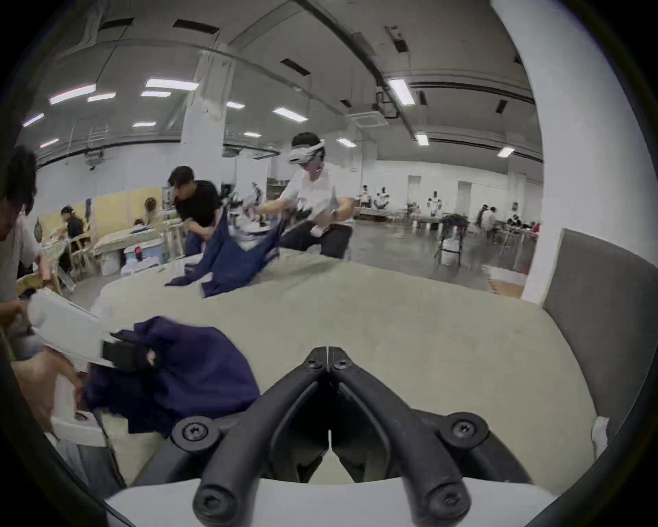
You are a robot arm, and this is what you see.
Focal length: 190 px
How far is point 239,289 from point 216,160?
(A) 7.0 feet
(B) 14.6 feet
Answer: (B) 14.6 feet
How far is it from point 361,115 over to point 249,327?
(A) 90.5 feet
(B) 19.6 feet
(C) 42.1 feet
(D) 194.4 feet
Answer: (B) 19.6 feet
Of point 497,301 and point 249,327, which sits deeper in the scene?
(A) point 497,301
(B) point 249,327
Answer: (A) point 497,301
